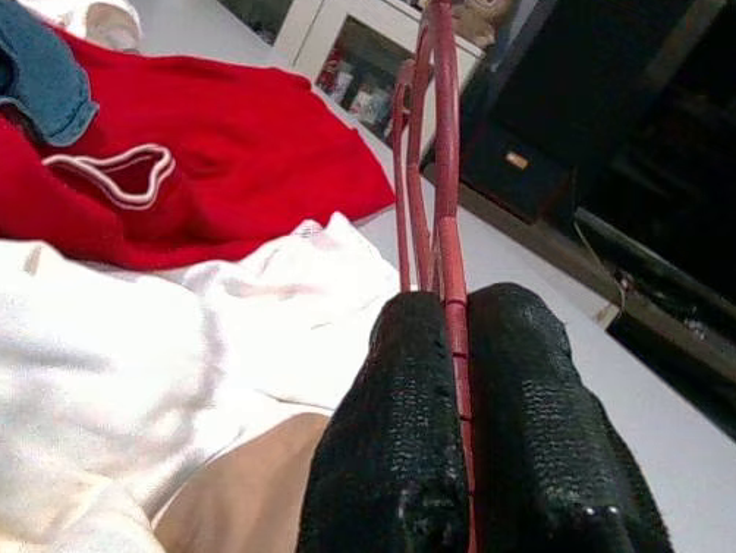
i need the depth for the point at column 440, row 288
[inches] 4.0
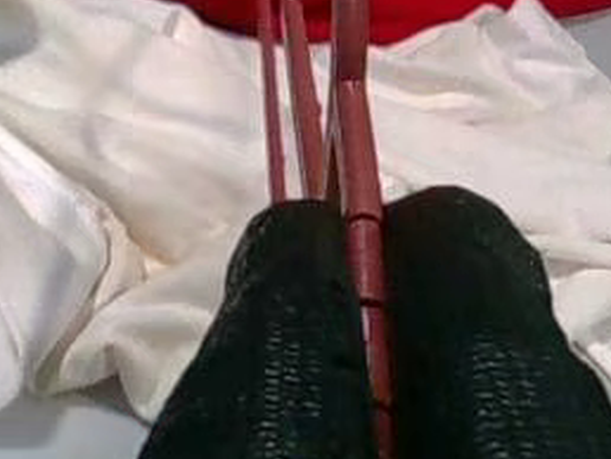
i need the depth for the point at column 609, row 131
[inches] 18.4
